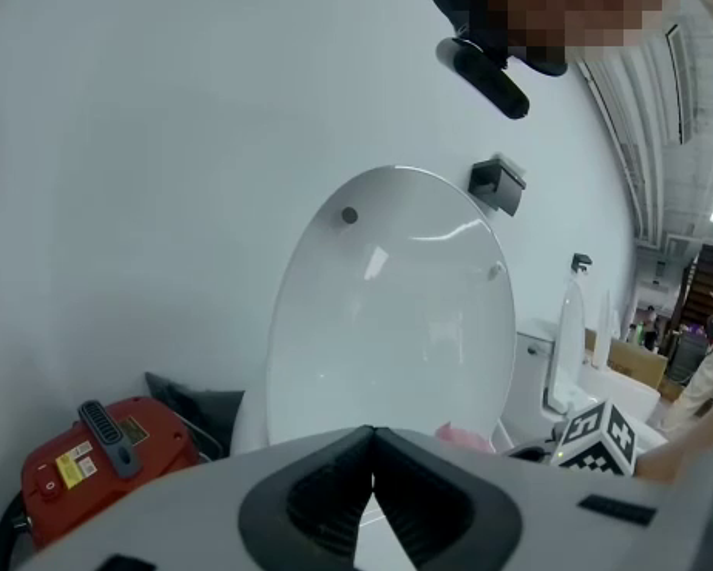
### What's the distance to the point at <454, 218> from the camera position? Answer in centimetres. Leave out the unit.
28.5

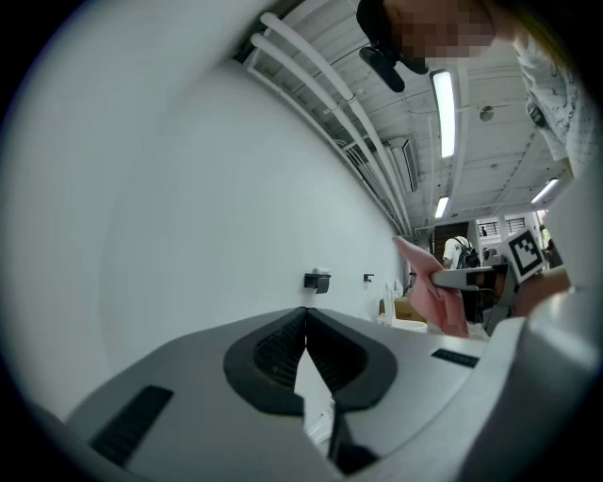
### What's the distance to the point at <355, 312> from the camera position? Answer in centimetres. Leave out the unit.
150.6

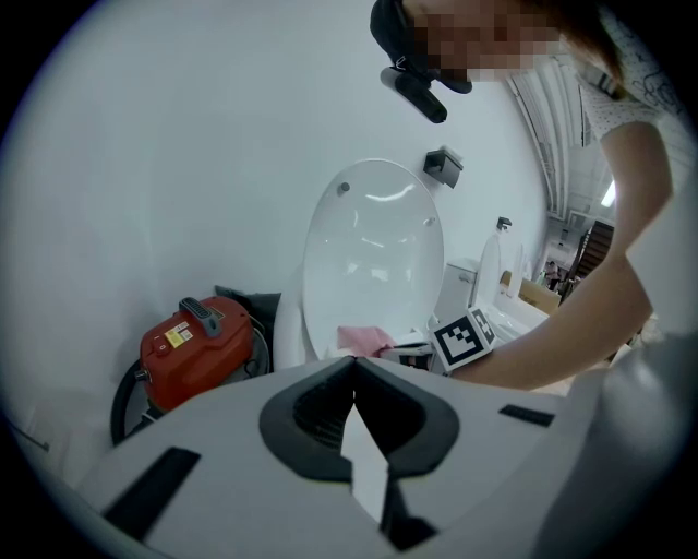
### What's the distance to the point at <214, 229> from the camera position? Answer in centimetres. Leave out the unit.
43.7

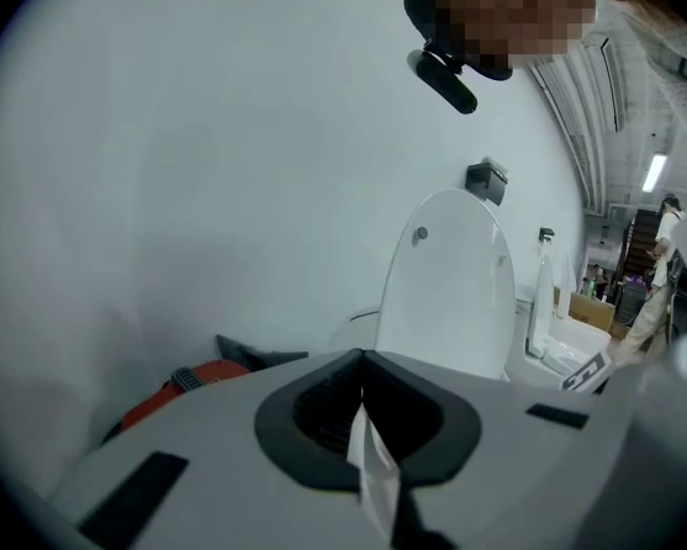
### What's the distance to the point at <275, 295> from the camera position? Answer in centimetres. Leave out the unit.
49.6

